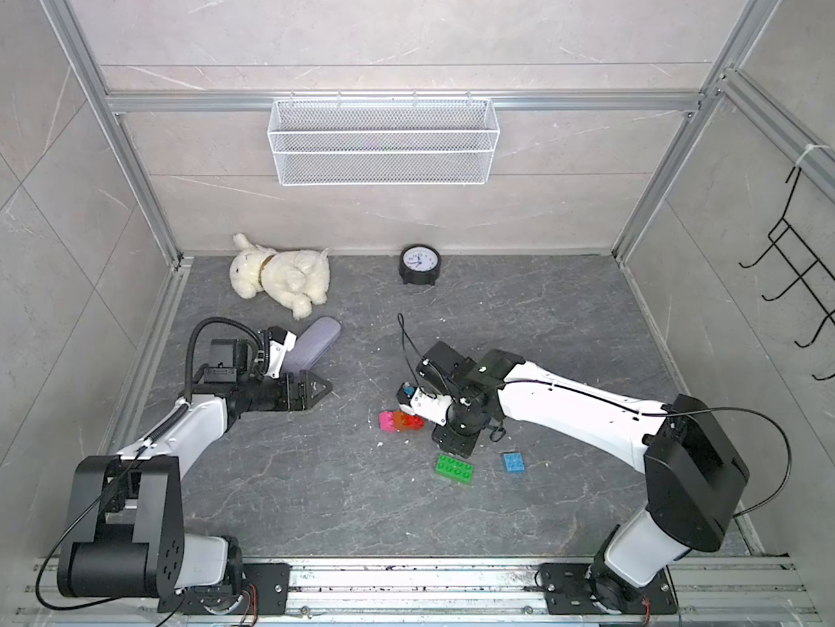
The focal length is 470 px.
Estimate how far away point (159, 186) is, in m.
1.11
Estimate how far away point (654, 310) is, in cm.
116.7
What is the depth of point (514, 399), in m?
0.58
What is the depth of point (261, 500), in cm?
84.6
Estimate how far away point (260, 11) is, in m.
0.82
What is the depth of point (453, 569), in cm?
78.1
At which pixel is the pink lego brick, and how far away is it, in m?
(386, 421), 0.904 m
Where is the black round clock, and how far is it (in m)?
(420, 264), 1.174 m
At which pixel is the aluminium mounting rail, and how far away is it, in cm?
(341, 607), 74.4 cm
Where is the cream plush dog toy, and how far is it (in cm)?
(297, 279), 103.2 cm
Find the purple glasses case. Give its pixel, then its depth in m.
(312, 342), 1.019 m
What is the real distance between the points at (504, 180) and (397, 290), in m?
0.36
